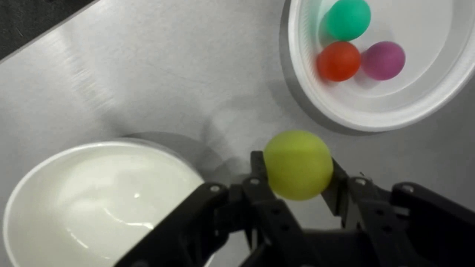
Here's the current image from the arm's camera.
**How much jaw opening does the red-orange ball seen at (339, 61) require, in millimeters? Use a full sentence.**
A grasp on the red-orange ball seen at (339, 61) requires a jaw opening of about 42 millimeters.

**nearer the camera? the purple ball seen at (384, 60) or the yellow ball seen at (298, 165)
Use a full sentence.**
Between the purple ball seen at (384, 60) and the yellow ball seen at (298, 165), the lens is nearest to the yellow ball.

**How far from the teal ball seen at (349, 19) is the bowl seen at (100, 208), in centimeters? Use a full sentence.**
The straight-line distance between the bowl seen at (100, 208) and the teal ball seen at (349, 19) is 30.9 centimeters.

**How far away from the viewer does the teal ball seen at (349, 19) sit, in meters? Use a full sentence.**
Looking through the camera, the teal ball seen at (349, 19) is about 0.245 meters away.

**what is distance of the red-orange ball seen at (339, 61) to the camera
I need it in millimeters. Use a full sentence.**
The red-orange ball seen at (339, 61) has a depth from the camera of 254 millimeters.

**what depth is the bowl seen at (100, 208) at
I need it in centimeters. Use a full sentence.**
From the lens, the bowl seen at (100, 208) is about 29.0 centimeters away.

